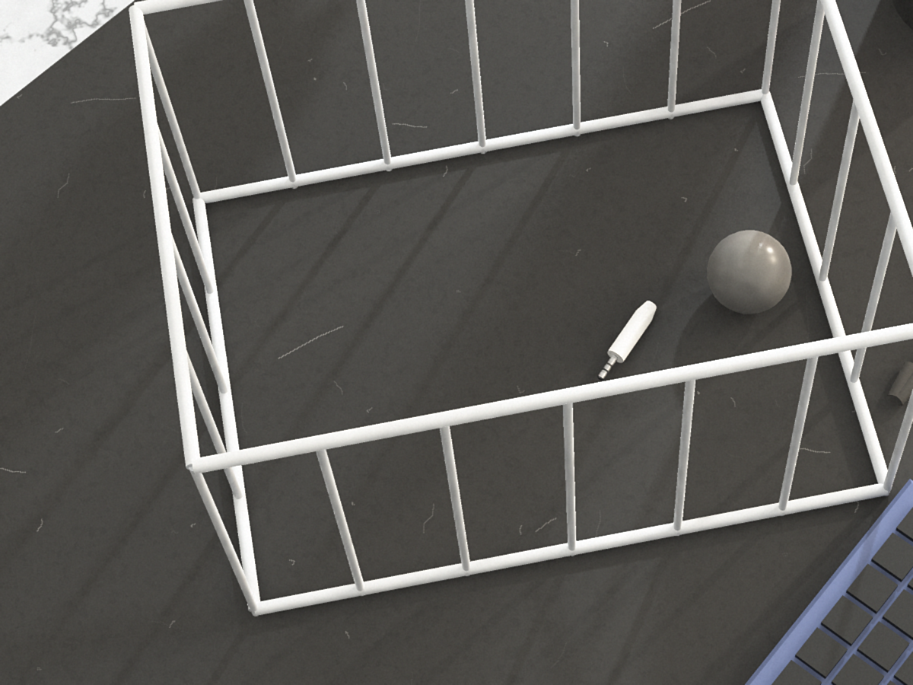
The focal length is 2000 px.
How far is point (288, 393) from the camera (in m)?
0.96
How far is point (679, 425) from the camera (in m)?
0.94
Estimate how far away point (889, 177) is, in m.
0.80
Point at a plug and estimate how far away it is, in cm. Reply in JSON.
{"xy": [628, 336], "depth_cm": 95.0}
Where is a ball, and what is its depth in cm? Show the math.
Position in the image: (749, 272)
Endpoints: (719, 242), (778, 301)
Apparent size = sqrt((778 - 719)^2 + (301 - 242)^2) = 83 px
Real size: about 3.9 cm
Depth = focal length * real size / apparent size = 2000 * 3.9 / 83 = 94.0 cm
